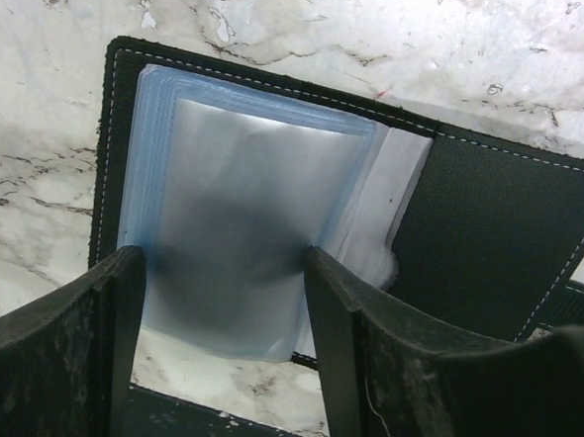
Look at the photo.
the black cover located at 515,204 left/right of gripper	right
